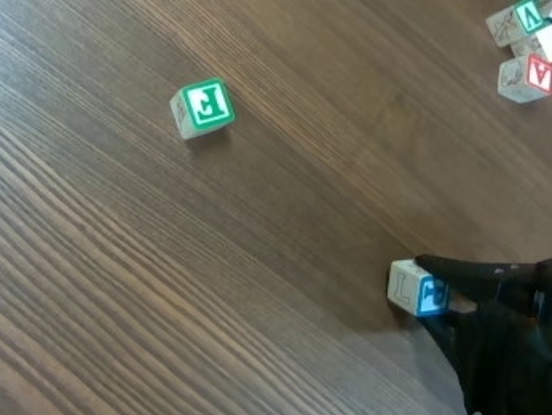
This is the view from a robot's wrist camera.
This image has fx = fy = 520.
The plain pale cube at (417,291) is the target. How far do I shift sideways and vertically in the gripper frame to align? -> right: 0.136 m / down: 0.176 m
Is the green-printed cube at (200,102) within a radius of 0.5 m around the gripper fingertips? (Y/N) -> Y
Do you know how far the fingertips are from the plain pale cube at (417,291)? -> approx. 0.304 m
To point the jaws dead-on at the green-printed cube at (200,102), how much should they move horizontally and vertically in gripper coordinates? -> left: 0.013 m / down: 0.049 m
